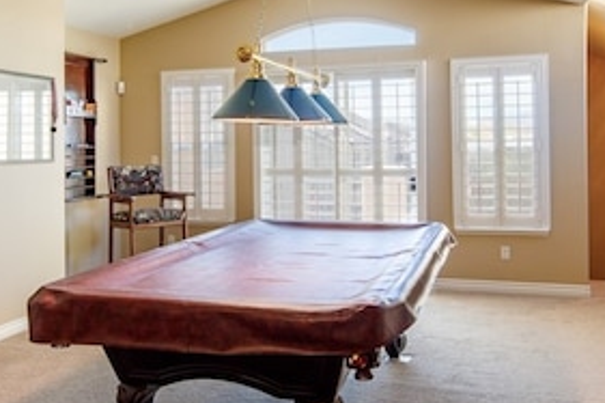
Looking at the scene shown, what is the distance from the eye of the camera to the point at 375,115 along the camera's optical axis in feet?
21.7

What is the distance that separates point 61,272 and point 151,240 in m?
1.81

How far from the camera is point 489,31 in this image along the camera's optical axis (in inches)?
248

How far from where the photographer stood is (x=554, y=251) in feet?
20.7

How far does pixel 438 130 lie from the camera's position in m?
6.47

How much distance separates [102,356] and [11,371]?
1.79 ft

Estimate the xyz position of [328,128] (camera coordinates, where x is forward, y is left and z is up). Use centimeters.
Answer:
(663, -23, 70)

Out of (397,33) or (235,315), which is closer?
(235,315)

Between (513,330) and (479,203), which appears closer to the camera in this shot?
(513,330)

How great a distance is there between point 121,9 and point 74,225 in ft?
6.62

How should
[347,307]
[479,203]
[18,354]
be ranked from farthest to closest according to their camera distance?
[479,203]
[18,354]
[347,307]

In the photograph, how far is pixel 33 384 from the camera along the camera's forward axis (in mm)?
3960

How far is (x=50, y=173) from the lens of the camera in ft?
17.4

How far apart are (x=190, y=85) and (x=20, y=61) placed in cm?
226

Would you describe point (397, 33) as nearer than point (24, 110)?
No

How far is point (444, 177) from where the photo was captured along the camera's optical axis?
6.47 m

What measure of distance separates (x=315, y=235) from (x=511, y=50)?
2987 millimetres

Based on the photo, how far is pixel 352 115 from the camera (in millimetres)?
6665

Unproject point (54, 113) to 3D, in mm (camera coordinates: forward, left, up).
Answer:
(5287, 1898, 680)

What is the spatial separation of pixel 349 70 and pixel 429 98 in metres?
0.79

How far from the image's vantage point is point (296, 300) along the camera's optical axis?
2.43 meters

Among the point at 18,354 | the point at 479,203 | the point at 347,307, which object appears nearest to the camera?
the point at 347,307

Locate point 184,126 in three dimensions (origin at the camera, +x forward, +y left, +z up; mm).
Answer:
(7052, 1202, 770)
